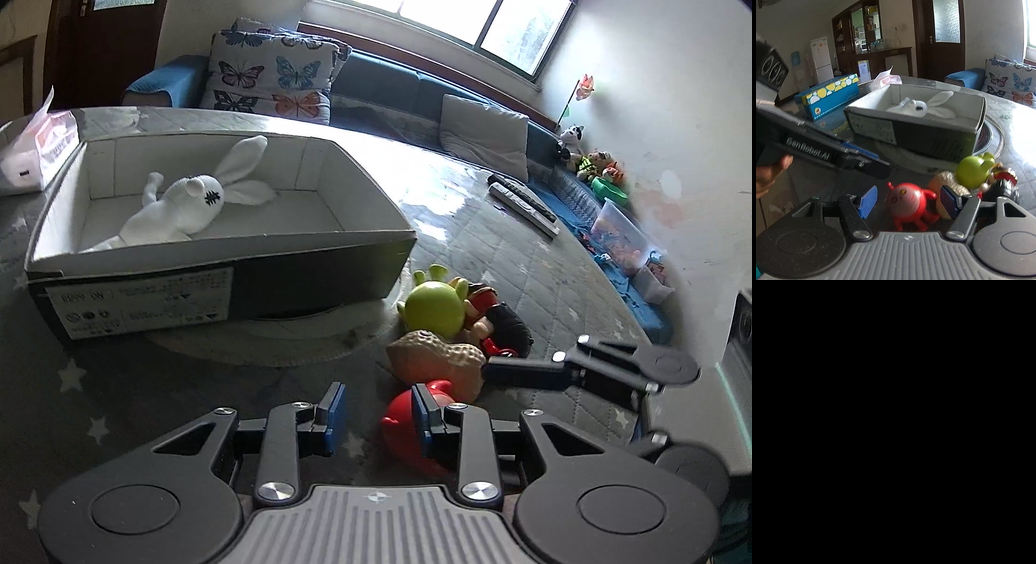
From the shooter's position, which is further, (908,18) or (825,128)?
(908,18)

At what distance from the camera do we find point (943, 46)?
211.9 centimetres

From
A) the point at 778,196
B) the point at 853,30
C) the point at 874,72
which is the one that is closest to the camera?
the point at 778,196

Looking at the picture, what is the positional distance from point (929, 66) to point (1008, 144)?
2564 mm

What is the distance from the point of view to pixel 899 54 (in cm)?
232.8

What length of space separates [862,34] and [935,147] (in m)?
4.564

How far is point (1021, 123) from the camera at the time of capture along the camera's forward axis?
350mm

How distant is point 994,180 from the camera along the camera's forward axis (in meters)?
0.179

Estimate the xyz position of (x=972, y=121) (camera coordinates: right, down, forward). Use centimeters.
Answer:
(19.7, -5.1, 38.2)

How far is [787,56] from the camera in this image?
312.9cm

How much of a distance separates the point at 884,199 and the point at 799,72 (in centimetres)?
468.6

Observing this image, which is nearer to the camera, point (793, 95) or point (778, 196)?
point (778, 196)

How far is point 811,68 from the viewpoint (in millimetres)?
3634

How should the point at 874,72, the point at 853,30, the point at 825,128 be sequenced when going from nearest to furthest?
the point at 825,128, the point at 874,72, the point at 853,30

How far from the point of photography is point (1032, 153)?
0.827ft

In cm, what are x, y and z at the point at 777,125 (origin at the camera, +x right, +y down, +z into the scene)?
(-8.1, -1.1, 8.7)

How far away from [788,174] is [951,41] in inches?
105.43

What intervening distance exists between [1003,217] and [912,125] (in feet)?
0.728

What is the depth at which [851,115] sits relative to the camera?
13.28 inches

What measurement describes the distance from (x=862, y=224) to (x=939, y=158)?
9.50 inches

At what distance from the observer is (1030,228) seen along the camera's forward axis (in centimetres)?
4.1

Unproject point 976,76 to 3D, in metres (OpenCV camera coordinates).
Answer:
(0.774, -0.636, 1.342)
